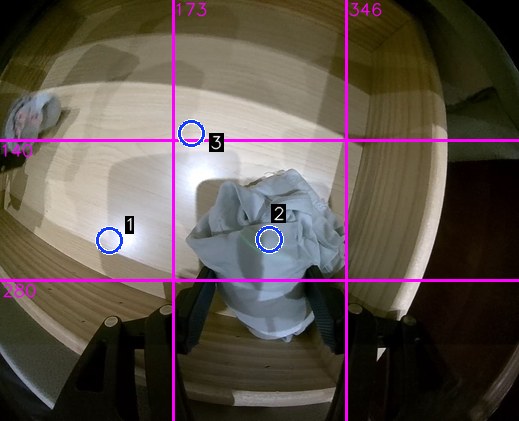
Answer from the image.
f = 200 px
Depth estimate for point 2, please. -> around 9.0 centimeters
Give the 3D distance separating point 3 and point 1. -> around 10.5 centimeters
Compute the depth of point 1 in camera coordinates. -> around 12.7 centimeters
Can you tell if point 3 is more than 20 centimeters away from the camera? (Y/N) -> N
